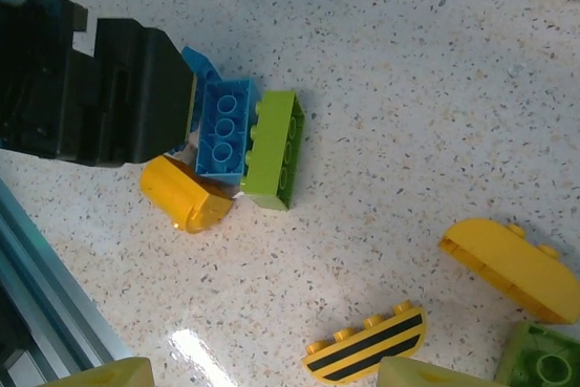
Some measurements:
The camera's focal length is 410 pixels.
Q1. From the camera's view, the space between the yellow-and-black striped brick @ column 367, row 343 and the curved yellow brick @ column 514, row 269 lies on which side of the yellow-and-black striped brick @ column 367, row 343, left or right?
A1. Right

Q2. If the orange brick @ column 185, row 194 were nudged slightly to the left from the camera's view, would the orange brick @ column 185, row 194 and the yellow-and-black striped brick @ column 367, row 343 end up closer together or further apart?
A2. Further apart

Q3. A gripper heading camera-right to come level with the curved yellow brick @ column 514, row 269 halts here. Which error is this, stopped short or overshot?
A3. Stopped short

